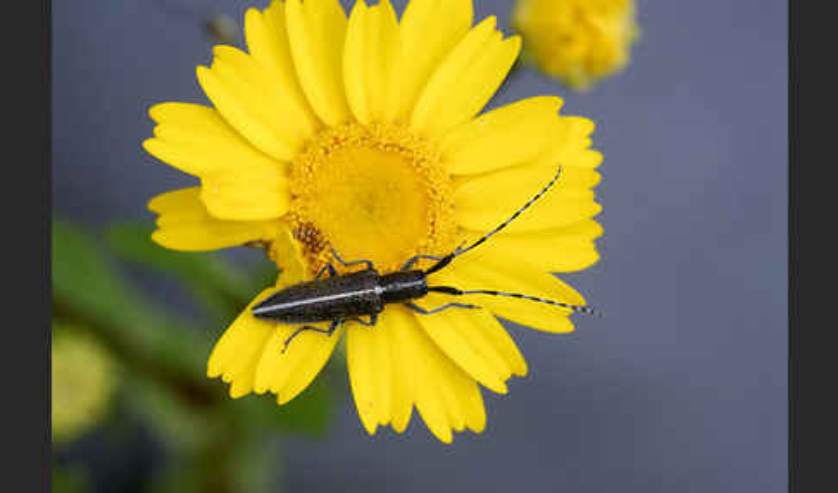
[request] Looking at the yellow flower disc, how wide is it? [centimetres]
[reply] About 1.1 centimetres
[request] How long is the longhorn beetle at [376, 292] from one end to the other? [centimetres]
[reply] About 2.3 centimetres
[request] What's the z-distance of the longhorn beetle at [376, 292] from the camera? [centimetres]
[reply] About 7.6 centimetres
